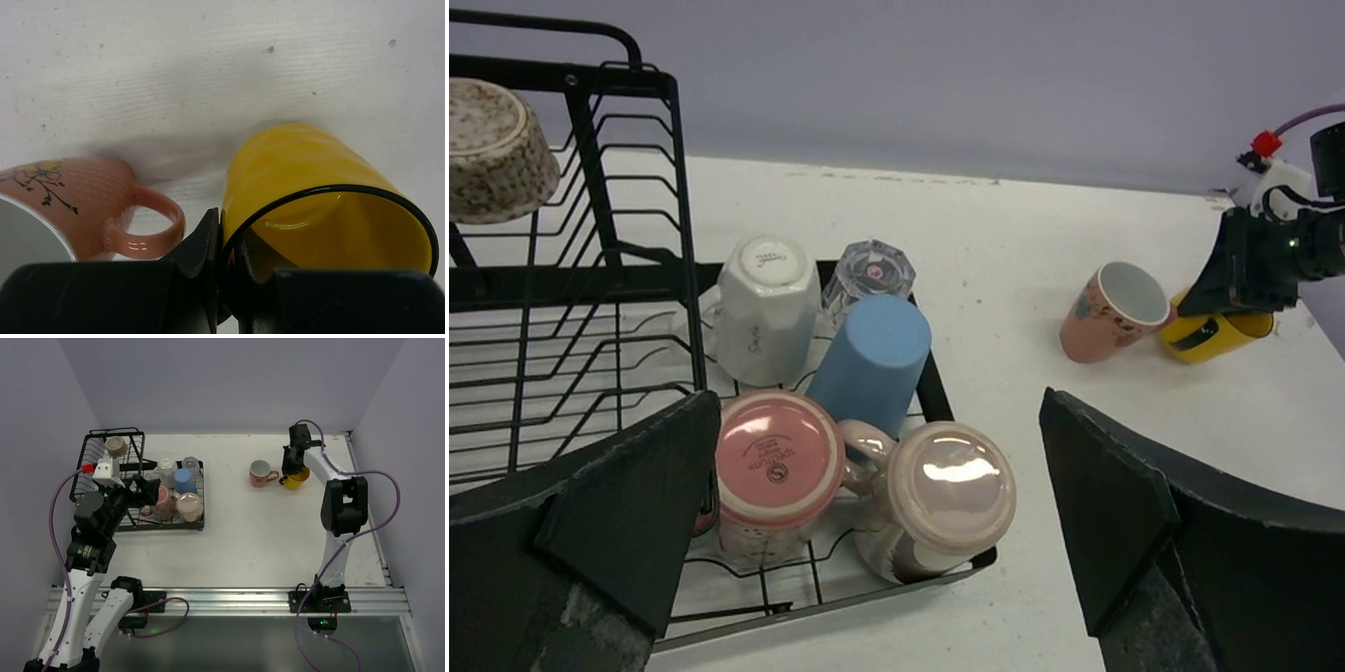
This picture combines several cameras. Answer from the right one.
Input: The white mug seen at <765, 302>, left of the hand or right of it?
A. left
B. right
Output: A
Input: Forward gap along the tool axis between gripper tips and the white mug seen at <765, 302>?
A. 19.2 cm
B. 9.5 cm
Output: A
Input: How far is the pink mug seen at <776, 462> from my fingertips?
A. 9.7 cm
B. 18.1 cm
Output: B
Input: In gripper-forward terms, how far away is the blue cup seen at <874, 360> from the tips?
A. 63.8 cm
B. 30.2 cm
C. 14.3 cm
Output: C
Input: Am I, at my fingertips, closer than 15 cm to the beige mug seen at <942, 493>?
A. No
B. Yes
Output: A
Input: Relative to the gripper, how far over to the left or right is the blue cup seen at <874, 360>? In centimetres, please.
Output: 1.0 cm left.
